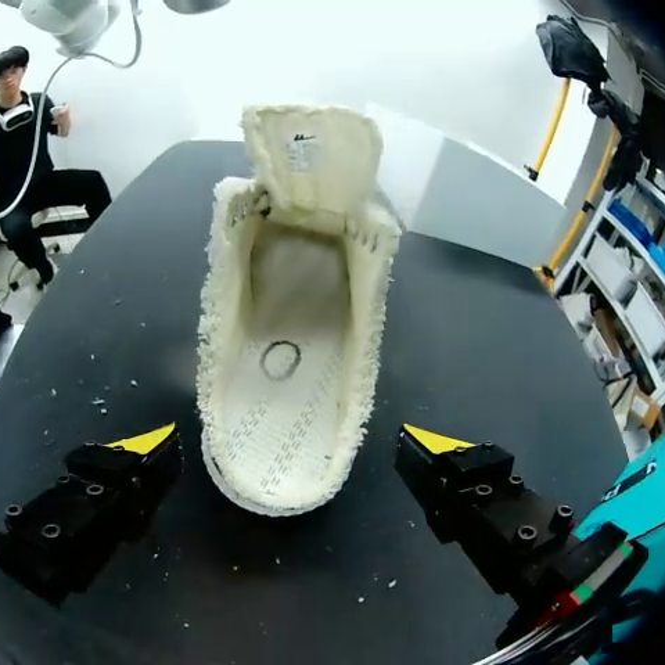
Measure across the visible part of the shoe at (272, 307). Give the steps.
Real size: about 8.0 cm
Opposite edges: (200, 297), (384, 323)
Apparent size = sqrt((384 - 200)^2 + (323 - 297)^2) = 186 px
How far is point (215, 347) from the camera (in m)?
0.117
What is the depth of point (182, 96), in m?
0.987
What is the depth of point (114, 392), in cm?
15.0
